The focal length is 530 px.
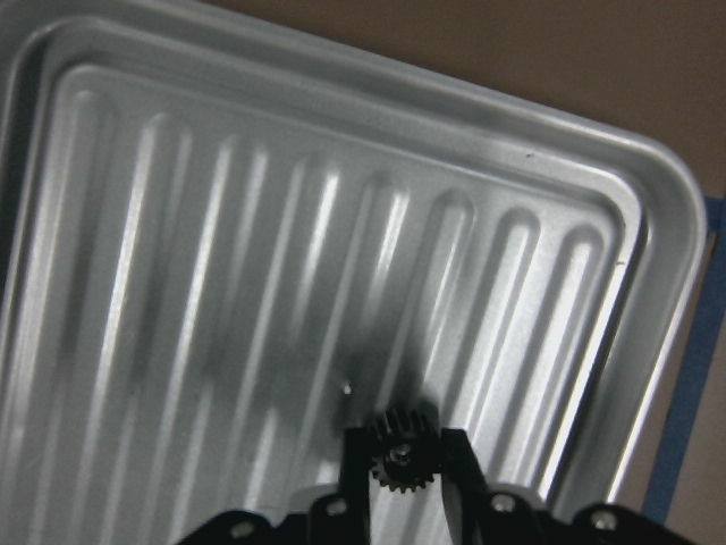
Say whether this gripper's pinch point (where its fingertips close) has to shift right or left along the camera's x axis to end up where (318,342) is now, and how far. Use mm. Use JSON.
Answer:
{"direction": "left", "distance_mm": 25}

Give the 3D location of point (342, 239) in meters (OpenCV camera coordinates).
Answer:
(-0.007, -0.009, 0.148)

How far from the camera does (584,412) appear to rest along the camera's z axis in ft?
0.537

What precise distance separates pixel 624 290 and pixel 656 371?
25 mm

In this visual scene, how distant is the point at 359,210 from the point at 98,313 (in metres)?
0.078

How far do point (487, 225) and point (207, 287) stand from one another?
81 millimetres

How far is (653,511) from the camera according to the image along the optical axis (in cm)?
17.4

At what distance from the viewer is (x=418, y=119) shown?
144 mm

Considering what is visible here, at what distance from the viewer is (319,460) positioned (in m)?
0.159

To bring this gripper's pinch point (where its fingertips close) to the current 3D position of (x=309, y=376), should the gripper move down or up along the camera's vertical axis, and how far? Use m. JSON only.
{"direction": "up", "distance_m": 0.027}

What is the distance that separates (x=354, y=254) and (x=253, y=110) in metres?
0.047

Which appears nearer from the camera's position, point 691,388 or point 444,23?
point 444,23

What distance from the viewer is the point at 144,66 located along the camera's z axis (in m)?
0.136

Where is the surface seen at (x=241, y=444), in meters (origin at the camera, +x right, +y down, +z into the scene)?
(-0.037, 0.051, 0.156)

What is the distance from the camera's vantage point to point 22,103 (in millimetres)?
134

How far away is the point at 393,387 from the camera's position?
0.157m

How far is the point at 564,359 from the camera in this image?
0.160 metres

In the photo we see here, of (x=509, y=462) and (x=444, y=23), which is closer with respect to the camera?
(x=444, y=23)

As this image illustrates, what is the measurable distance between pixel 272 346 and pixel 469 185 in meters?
0.072

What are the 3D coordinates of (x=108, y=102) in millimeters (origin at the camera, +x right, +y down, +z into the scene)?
(-67, -44, 137)

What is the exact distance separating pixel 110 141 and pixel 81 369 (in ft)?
0.210

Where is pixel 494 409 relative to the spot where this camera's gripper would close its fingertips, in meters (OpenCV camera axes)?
(0.027, -0.016, 0.001)

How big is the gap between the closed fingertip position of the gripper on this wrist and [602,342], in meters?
0.071

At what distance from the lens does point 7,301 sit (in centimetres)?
14.3
